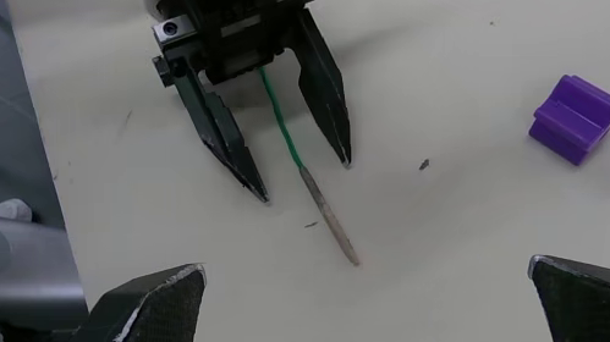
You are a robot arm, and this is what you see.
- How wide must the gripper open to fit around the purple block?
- I'd estimate 0.030m.
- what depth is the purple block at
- About 0.217m.
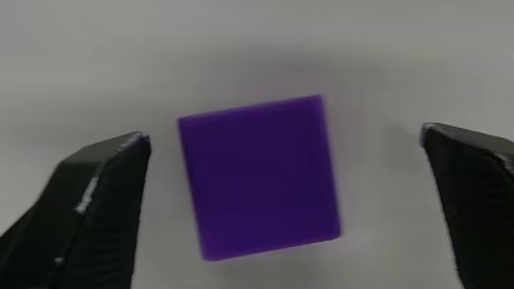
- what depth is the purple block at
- About 0.096m.
